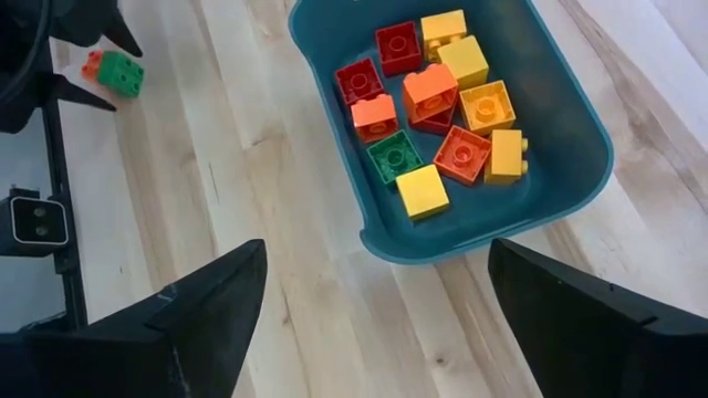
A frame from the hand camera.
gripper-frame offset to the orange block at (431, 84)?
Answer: right by 1.7 inches; up by 1.6 inches; forward by 6.1 inches
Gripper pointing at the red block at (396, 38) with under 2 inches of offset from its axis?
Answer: no
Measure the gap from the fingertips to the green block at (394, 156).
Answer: around 7.1 inches
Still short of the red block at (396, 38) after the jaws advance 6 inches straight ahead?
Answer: yes
